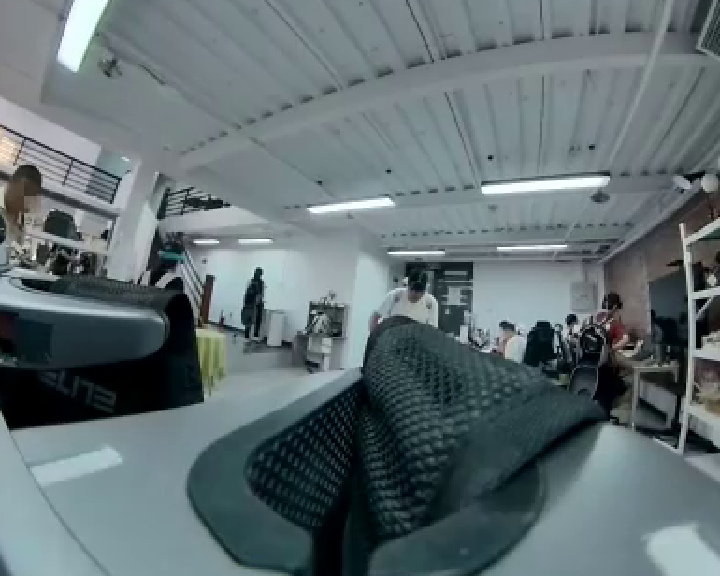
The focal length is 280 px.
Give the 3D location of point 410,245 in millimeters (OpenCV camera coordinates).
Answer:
(985, -806, 5372)

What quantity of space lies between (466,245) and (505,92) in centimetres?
355.8

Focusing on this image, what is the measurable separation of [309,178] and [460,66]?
8.588 ft

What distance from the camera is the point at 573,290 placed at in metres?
4.581

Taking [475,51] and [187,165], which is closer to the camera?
[475,51]

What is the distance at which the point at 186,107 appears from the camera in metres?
2.176

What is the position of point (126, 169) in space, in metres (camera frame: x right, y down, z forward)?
(-7.328, -3.331, 6.815)

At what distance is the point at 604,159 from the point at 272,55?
3.357 meters

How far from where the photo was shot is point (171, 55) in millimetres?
1511

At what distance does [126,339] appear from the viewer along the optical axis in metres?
0.124

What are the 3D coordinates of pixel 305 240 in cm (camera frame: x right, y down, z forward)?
(-104.7, -89.7, 530.0)

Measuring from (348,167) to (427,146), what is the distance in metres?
1.054

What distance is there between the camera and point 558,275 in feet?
15.325

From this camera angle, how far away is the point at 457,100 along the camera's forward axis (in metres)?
1.841

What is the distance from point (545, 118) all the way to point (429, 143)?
1.126 meters

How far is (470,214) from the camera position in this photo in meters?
4.303

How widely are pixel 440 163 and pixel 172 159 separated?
3.502 meters

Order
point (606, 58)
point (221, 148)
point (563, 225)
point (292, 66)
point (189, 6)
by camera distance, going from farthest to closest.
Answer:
point (563, 225) > point (221, 148) > point (292, 66) > point (189, 6) > point (606, 58)

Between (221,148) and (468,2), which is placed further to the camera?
(221,148)

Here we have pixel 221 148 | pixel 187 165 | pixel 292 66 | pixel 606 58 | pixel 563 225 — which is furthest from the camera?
pixel 563 225

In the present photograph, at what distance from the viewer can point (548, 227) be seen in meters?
4.402

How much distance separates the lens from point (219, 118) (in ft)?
7.623
